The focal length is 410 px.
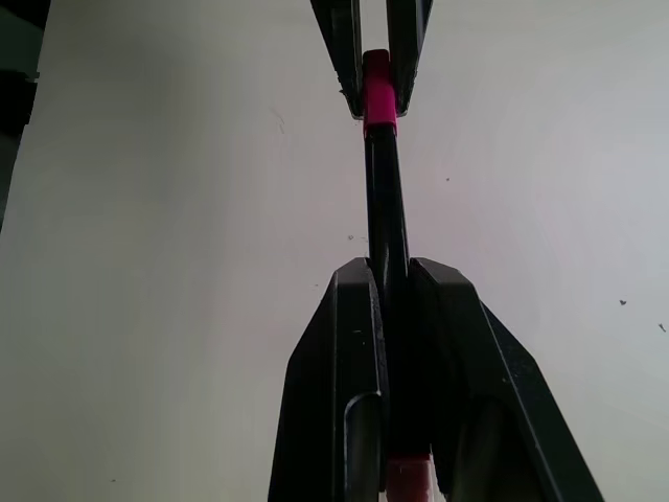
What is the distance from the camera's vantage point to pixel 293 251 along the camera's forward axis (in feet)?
0.575

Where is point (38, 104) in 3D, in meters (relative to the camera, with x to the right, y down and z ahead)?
(-0.130, -0.066, 0.183)

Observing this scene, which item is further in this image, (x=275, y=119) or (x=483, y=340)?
(x=275, y=119)

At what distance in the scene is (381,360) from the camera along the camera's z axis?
0.062 meters

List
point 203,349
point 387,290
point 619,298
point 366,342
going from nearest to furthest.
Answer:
point 366,342
point 387,290
point 203,349
point 619,298

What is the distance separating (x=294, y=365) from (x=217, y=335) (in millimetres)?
100

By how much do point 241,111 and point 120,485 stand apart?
0.162m

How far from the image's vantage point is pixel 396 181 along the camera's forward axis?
10.1 cm

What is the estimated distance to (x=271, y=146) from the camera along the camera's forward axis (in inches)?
7.68

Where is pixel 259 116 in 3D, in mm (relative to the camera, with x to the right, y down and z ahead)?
(-34, -65, 201)

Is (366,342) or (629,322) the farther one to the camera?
(629,322)

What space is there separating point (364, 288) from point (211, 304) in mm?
102

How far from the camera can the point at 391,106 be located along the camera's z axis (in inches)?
4.38

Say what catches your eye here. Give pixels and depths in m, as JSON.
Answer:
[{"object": "slim black marker", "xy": [385, 199], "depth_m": 0.099}]

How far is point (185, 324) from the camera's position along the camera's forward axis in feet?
0.512

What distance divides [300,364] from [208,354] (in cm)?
9.9

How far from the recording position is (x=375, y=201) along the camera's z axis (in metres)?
0.099

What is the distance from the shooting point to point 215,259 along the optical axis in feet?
0.553
